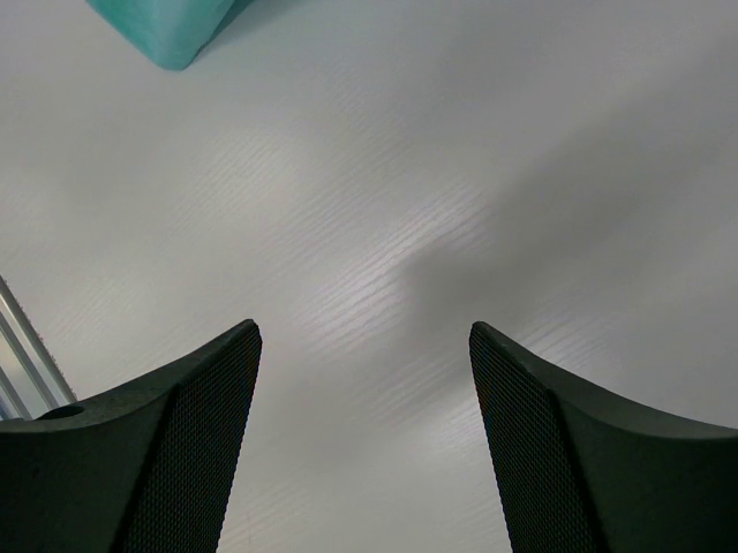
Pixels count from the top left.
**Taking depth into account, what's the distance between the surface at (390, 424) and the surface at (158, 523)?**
196 millimeters

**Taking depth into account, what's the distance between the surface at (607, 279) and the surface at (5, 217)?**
402 millimeters

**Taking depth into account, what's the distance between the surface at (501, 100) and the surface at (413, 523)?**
243 millimeters

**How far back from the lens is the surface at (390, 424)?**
264 millimeters

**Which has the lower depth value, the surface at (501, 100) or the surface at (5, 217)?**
the surface at (501, 100)

